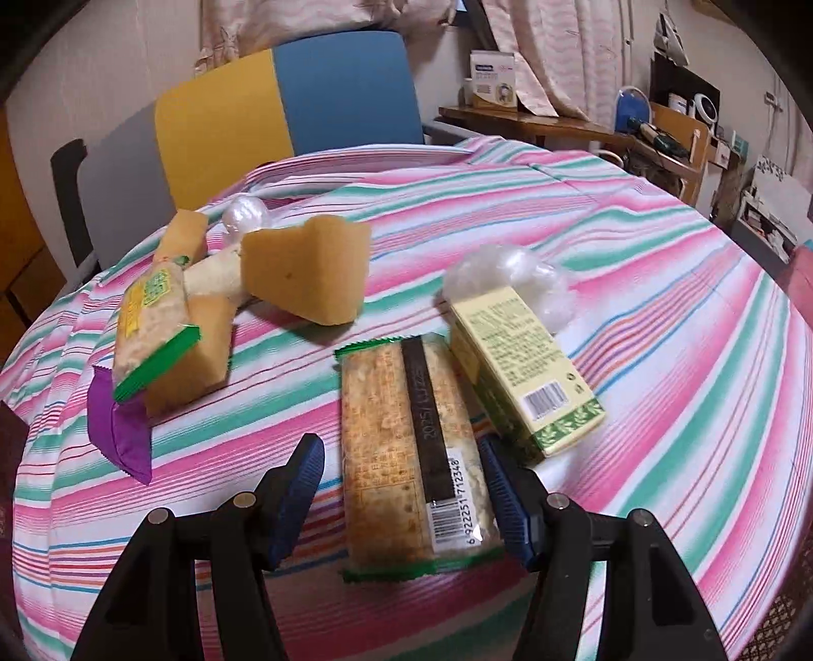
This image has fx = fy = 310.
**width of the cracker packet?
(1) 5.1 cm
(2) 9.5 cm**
1

